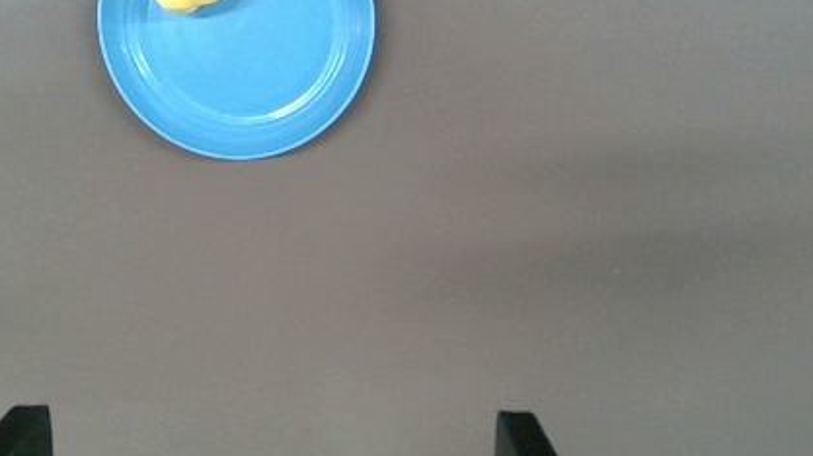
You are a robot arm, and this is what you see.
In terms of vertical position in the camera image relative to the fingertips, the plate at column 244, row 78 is further up.
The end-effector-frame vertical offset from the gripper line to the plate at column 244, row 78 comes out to 7 centimeters up.
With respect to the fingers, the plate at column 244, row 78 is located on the left.
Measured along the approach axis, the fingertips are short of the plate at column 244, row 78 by 41 centimeters.
